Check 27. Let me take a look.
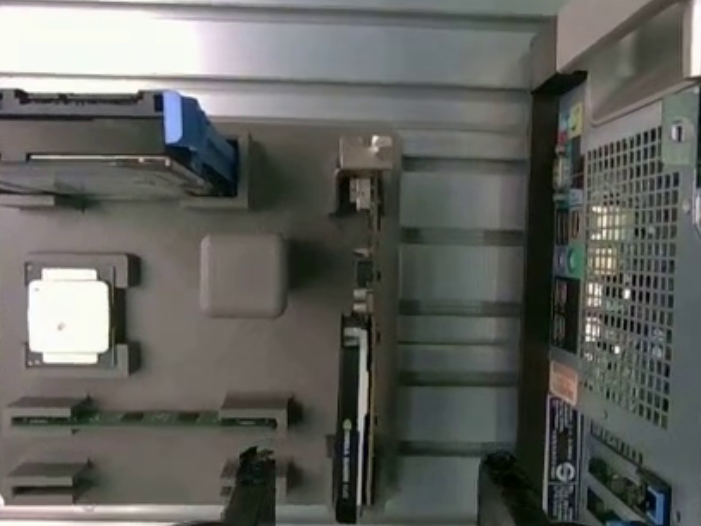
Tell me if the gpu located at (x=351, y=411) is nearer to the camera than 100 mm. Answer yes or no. No.
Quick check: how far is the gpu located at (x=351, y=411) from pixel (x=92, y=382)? 156 mm.
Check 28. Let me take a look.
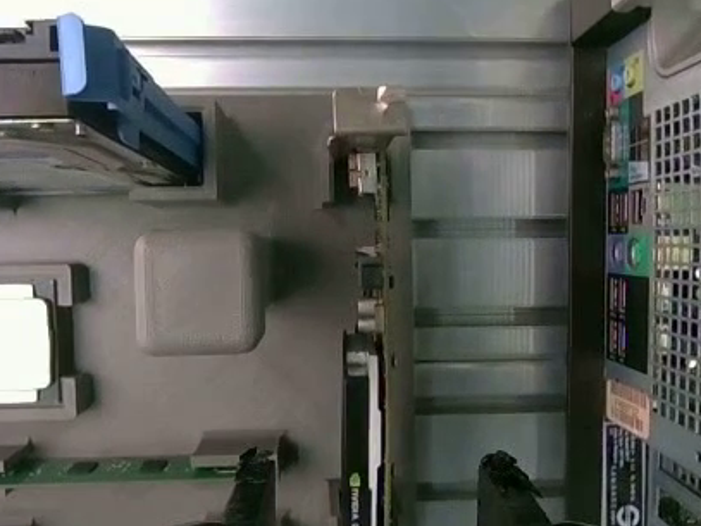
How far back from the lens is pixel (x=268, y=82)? 300 mm.
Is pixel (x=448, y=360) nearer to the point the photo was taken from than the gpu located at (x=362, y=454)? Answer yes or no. No.
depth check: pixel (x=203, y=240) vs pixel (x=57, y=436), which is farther Pixel (x=57, y=436).
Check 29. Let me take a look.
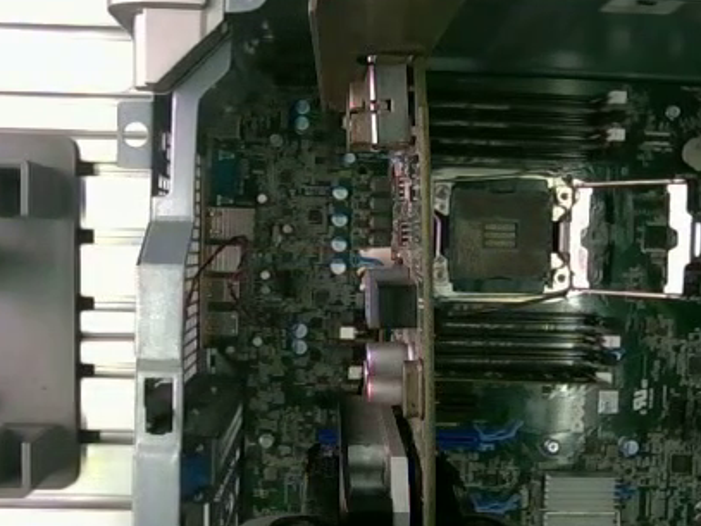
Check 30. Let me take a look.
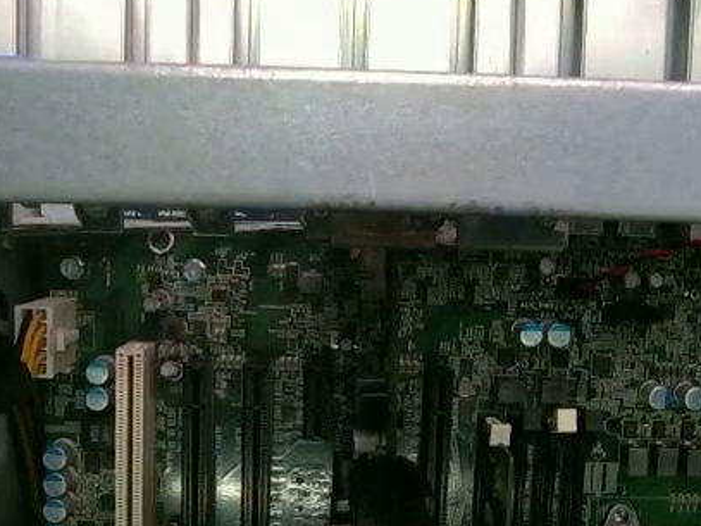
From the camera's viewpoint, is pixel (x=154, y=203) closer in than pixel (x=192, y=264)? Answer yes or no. Yes.
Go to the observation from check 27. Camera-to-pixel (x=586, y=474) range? 357 mm.
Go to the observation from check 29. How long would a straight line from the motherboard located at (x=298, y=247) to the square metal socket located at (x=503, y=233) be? 116 mm.
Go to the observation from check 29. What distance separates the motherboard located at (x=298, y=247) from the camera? 385 mm.
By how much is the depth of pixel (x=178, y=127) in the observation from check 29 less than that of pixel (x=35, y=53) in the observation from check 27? 122 mm.
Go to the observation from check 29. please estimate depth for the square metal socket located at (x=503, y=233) 386 mm.
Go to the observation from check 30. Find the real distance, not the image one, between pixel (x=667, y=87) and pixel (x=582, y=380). 171 mm.
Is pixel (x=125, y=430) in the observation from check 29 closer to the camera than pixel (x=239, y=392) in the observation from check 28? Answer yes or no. No.
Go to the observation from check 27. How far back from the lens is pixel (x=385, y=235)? 372 mm.
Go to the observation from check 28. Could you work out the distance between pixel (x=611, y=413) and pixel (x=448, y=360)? 72 mm.
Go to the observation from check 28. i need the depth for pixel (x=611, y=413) 284 mm.
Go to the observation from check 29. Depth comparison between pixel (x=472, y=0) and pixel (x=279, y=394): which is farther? Pixel (x=279, y=394).
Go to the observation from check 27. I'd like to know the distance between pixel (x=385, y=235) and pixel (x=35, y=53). 217 mm.
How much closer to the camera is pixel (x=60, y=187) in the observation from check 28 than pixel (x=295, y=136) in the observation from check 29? 121 mm.
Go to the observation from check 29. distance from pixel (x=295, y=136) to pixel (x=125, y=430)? 201 mm.
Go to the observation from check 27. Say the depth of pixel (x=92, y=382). 366 mm.
